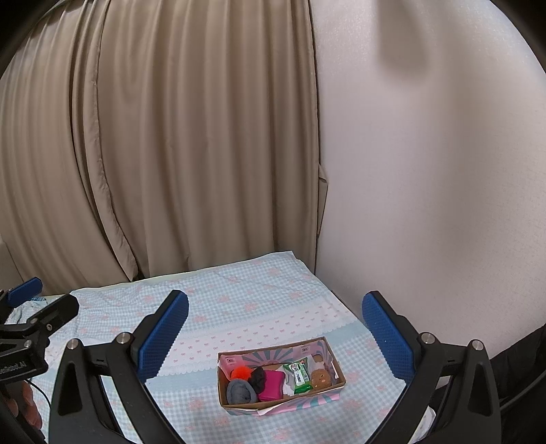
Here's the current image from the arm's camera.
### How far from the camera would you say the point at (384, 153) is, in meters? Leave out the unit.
0.618

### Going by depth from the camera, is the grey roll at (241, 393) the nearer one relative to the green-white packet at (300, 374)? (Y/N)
Y

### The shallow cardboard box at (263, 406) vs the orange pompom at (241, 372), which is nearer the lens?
shallow cardboard box

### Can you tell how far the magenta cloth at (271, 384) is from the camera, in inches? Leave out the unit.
17.3

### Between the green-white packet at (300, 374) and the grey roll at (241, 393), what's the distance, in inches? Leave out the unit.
6.5

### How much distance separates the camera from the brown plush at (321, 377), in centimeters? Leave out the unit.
45.9

